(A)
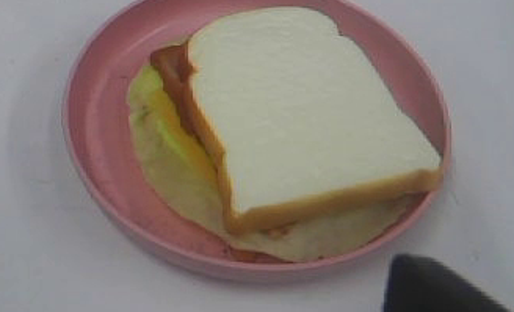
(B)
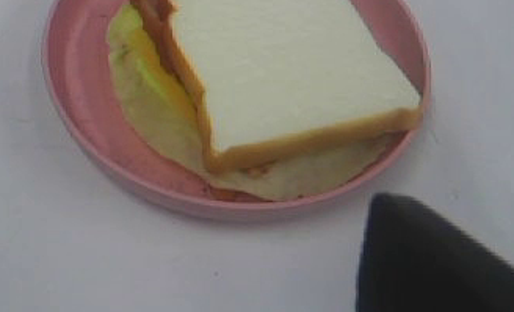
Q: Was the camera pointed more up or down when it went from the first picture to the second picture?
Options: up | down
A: down
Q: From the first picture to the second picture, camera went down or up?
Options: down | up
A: down
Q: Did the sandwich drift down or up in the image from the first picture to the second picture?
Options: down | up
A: up
